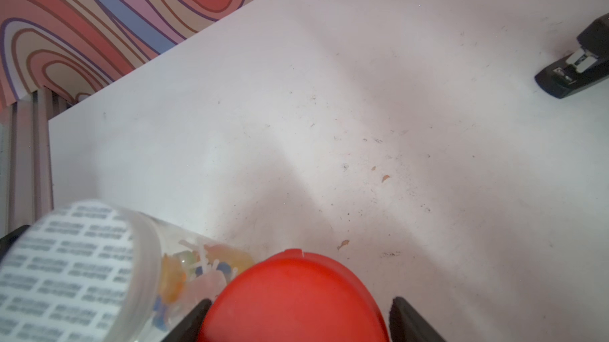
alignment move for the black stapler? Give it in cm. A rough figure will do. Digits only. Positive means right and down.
(21, -8)
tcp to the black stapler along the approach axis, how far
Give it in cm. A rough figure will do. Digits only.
14
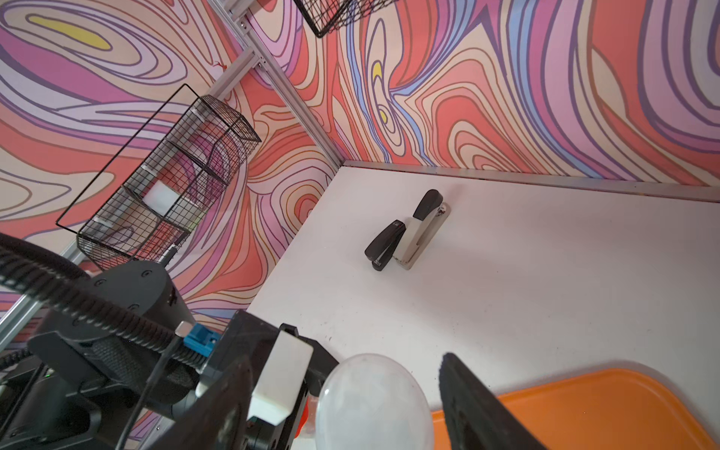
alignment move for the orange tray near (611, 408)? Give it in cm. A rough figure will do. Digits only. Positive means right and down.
(28, 20)
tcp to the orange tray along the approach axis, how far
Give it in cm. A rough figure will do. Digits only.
10
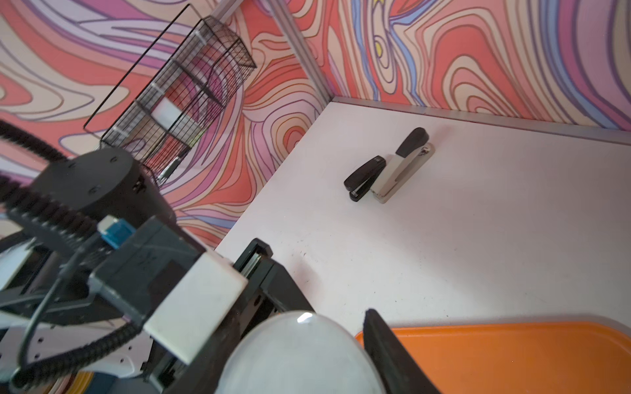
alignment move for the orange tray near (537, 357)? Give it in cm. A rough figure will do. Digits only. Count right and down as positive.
(27, 18)
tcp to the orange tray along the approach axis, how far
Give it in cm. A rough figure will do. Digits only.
9
